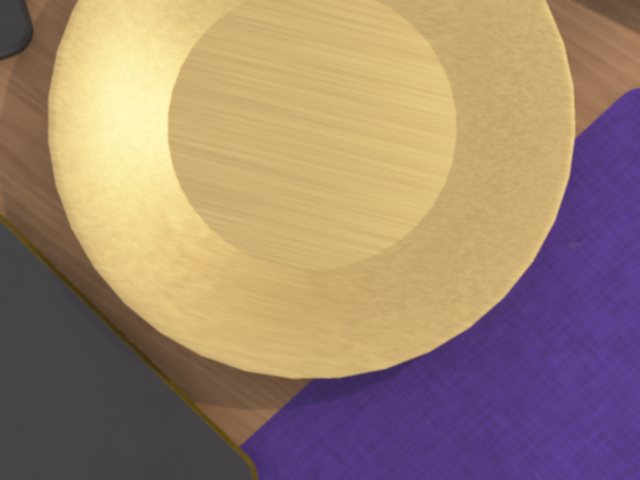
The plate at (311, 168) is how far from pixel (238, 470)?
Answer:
12.1 centimetres
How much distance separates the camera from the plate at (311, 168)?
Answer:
55.7 centimetres
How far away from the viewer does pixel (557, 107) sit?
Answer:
54.1 centimetres
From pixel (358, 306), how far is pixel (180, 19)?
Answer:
13.5 centimetres
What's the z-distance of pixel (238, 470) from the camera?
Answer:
53.8 centimetres
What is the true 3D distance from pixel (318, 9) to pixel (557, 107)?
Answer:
10.4 centimetres
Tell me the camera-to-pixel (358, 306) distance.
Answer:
54.3 centimetres
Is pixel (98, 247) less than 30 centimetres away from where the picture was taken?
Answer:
nope
